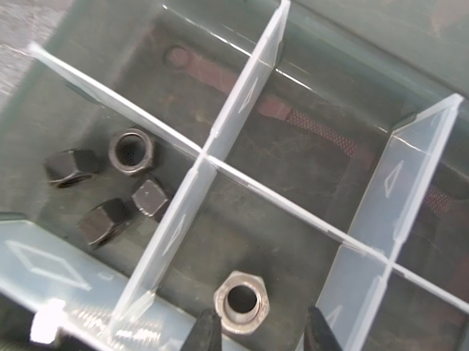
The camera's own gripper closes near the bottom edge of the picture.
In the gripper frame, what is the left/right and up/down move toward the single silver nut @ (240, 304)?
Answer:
0.9 cm to the left / 4.3 cm down.
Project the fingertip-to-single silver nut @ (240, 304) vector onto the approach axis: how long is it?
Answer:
~4.4 cm.
